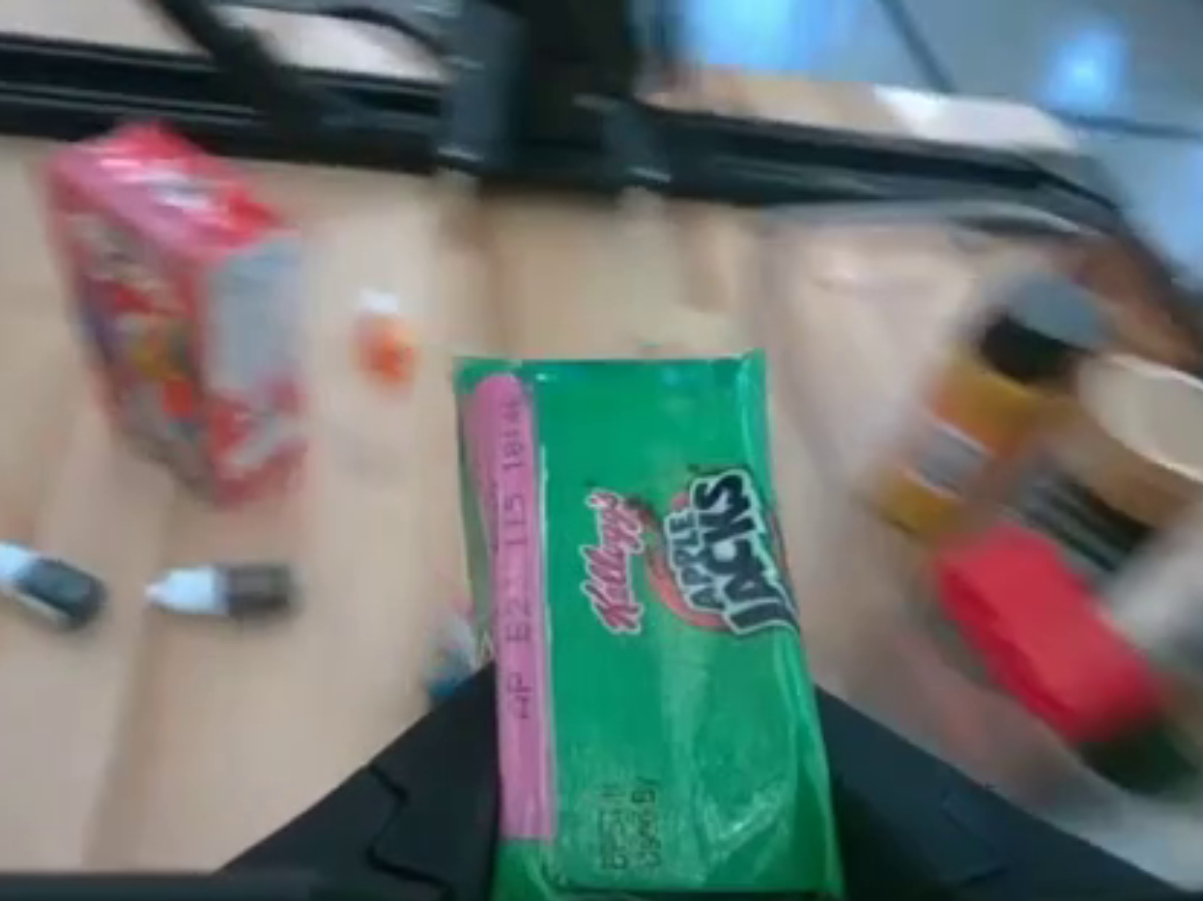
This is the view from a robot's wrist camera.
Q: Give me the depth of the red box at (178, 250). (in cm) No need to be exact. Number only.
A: 29
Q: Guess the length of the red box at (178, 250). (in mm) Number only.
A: 135
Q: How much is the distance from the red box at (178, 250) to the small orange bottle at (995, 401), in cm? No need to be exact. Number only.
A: 29
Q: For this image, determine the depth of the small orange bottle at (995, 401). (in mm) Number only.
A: 357
